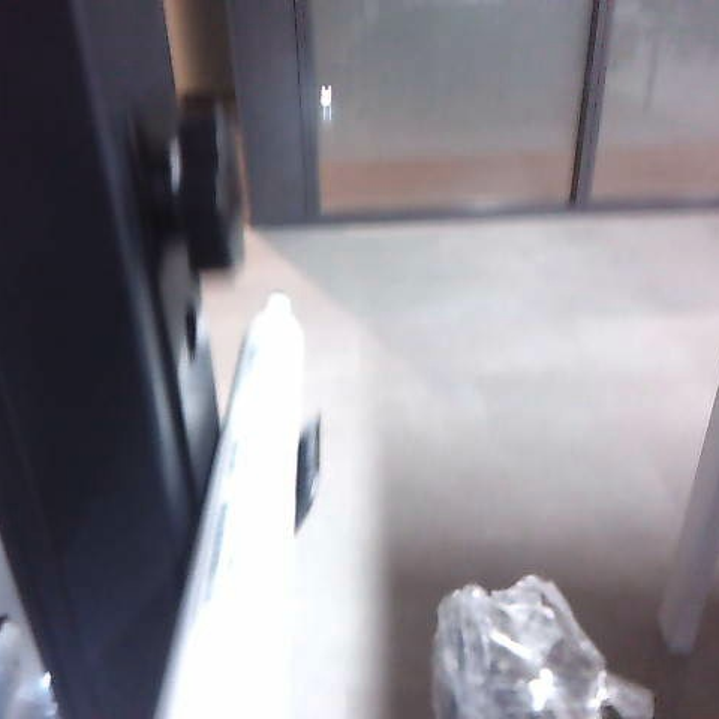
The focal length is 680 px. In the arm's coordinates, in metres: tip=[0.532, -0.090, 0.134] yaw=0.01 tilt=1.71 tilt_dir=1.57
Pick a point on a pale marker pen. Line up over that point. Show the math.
Pale marker pen: pixel (246, 481)
Where the gripper would land: (227, 622)
Error right in the picture ≈ 0.002 m
Error up in the picture ≈ 0.020 m
Picture right, in the arm's axes = (cos(yaw), sin(yaw)) = (cos(0.01), sin(0.01)) = (1.000, 0.010)
Picture up, in the arm's axes = (-sin(yaw), cos(yaw)) = (-0.010, 1.000)
Move = error right × picture right + error up × picture up = 0.002 × (1.000, 0.010) + 0.020 × (-0.010, 1.000) = (0.002, 0.020) m
Goal = tip + move = (0.532, -0.090) + (0.002, 0.020) = (0.534, -0.070) m
Distance to move = √(0.002² + 0.020²) = 0.02010 m
Lined up to begin with (within 0.02 m)? 0.02010 ≥ 0.02, so no
